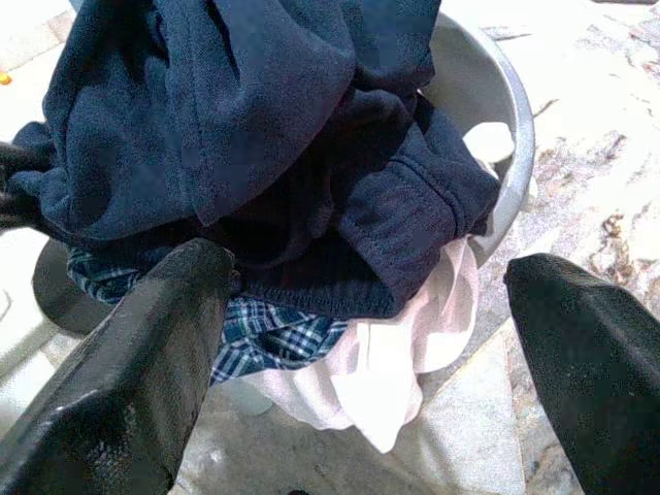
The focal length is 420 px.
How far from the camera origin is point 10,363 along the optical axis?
2.591 ft

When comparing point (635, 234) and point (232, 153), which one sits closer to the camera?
point (232, 153)

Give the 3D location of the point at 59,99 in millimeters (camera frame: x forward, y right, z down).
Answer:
(140, -93, -51)

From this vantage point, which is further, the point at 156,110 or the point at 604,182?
the point at 604,182

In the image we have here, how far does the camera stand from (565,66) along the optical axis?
3.601ft

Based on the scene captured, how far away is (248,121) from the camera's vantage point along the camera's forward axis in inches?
4.70

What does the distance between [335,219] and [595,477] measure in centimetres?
12.6

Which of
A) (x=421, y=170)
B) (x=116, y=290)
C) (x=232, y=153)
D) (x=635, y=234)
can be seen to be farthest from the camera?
(x=635, y=234)

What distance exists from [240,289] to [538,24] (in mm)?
1335

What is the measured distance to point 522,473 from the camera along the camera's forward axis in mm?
686

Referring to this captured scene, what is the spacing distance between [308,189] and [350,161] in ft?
0.073

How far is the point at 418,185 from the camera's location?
176 mm

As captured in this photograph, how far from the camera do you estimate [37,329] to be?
2.674 ft

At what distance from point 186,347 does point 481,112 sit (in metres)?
0.305

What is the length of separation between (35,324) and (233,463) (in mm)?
486

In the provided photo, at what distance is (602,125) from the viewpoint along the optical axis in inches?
39.57

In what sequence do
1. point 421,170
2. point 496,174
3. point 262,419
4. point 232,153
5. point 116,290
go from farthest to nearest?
1. point 262,419
2. point 496,174
3. point 116,290
4. point 421,170
5. point 232,153

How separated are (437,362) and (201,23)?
194 mm

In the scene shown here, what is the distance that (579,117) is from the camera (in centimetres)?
101.8

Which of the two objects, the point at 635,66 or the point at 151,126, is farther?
the point at 635,66

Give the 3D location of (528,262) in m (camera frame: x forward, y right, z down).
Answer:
(0.092, 0.044, 0.003)

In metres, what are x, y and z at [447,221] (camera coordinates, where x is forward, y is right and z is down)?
(0.177, 0.049, -0.011)

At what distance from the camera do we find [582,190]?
3.033 feet
